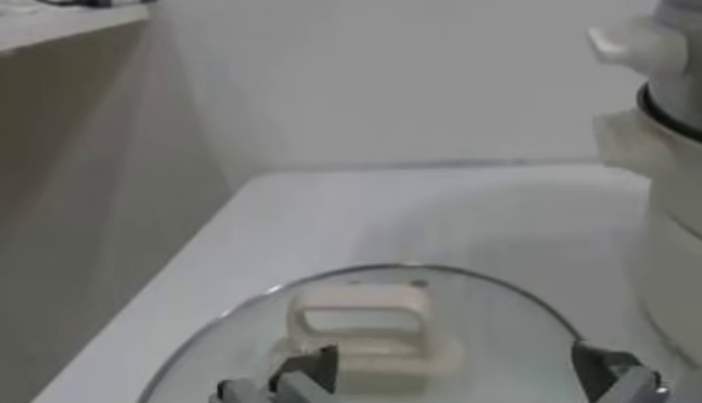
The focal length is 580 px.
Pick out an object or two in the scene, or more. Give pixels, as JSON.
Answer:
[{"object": "glass lid", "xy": [370, 331]}]

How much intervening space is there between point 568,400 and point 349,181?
41.2 cm

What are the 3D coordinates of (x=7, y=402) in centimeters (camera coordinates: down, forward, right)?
(33.9, 104.2, -57.2)

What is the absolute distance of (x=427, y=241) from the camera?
1.743 ft

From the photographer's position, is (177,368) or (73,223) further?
(73,223)

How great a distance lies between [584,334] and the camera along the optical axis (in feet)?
1.240

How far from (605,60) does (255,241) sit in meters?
0.376

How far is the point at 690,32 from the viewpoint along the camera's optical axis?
10.84 inches

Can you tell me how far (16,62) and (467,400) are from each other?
700 millimetres

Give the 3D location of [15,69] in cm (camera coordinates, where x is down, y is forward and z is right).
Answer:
(-16.1, 77.3, -40.8)

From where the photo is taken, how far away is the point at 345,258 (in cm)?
52.0

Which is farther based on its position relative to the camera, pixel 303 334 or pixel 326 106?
pixel 326 106

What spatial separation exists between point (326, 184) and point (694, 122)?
45.1 centimetres

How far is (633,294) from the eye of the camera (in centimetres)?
41.0

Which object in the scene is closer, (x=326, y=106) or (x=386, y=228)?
(x=386, y=228)

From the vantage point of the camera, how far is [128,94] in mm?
757

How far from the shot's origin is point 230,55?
70.9 cm

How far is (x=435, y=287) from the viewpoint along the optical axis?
0.449 meters
